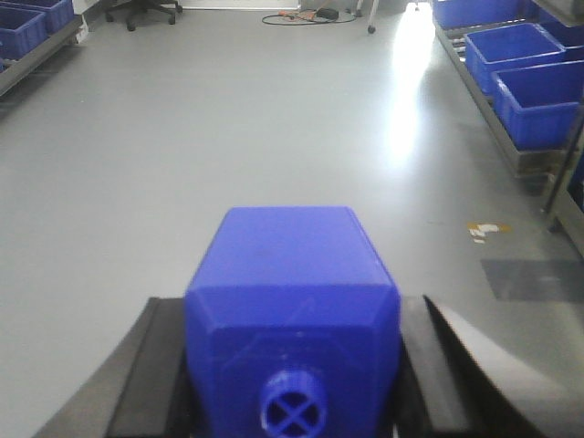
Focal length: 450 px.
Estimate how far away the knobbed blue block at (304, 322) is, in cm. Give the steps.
Actual size ≈ 4.0 cm
Endpoints: (186, 322), (398, 322)
Apparent size = 398 − 186 = 212 px
Distance from the camera = focal length × actual size ÷ apparent size = 450 × 4.0 ÷ 212 = 8.5 cm
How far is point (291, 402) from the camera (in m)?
0.08
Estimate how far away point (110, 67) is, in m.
2.96
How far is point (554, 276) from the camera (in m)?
1.43
